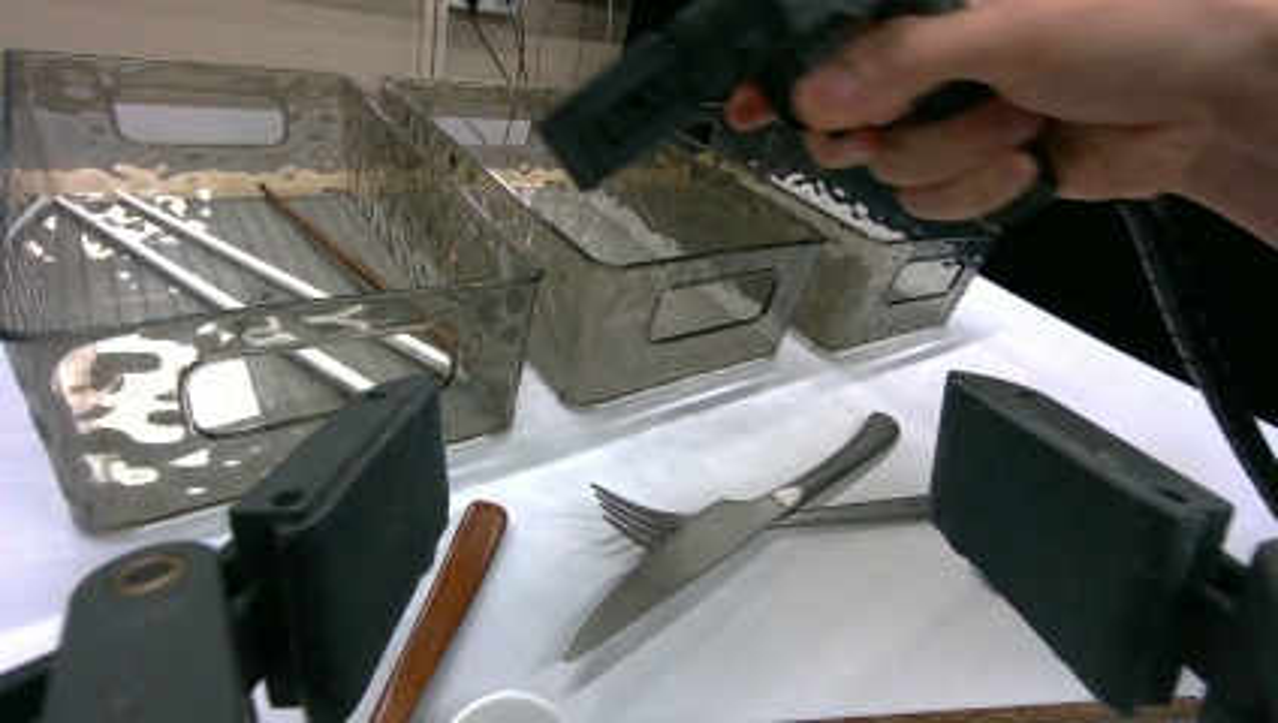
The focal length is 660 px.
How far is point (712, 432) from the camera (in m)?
0.316
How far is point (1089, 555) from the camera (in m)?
0.075
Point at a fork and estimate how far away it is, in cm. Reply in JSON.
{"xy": [646, 522], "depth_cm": 25.5}
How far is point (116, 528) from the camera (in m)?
0.202
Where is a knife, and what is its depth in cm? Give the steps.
Position in the image: (730, 522)
Edge pixels: (709, 510), (736, 550)
Apparent size = √((736 − 709)² + (550 − 510)²) = 48 px
True size ≈ 1.8 cm
Depth = focal length × true size ÷ apparent size = 660 × 1.8 ÷ 48 = 24.8 cm
